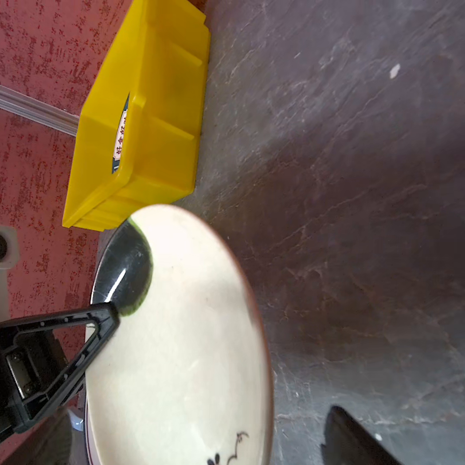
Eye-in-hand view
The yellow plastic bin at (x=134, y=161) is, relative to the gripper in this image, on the left.
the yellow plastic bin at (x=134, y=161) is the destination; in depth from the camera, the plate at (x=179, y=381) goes farther
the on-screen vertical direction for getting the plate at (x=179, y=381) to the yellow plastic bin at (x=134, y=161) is up
